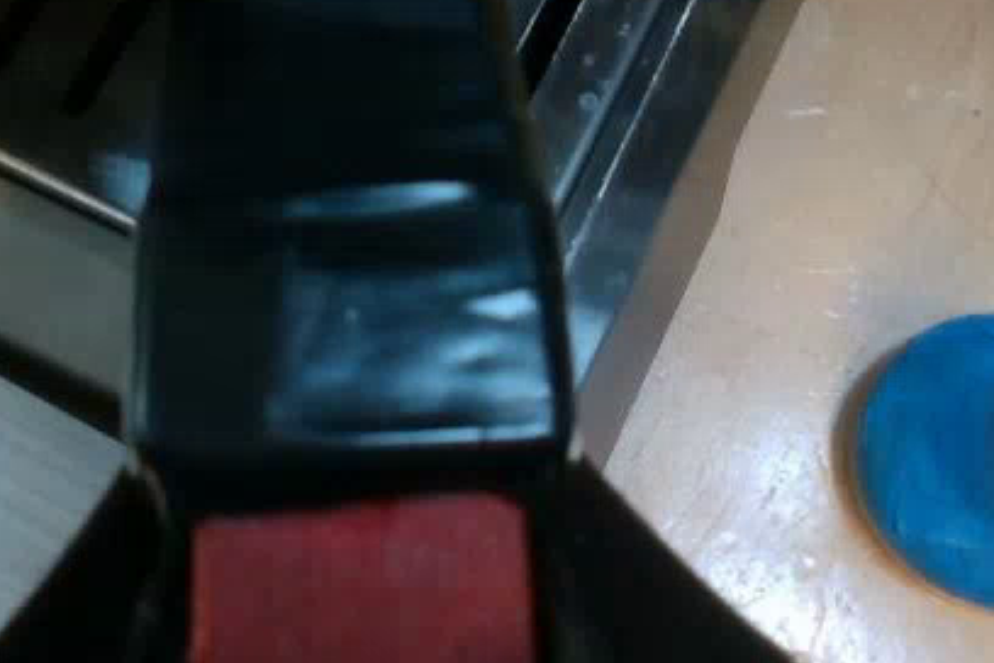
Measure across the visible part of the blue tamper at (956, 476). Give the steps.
Real span ≈ 4.7 cm
Endpoints: (956, 320), (956, 593)
Span in pixels = 593 - 320 = 273 px
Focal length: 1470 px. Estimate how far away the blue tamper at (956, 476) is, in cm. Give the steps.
Distance = focal length * real span / span in pixels = 1470 * 4.7 / 273 = 25.3 cm
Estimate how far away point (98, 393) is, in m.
0.229
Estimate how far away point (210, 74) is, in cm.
9.3
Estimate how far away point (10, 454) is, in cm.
22.6
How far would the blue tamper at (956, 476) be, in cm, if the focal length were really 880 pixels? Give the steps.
Distance = focal length * real span / span in pixels = 880 * 4.7 / 273 = 15.2 cm
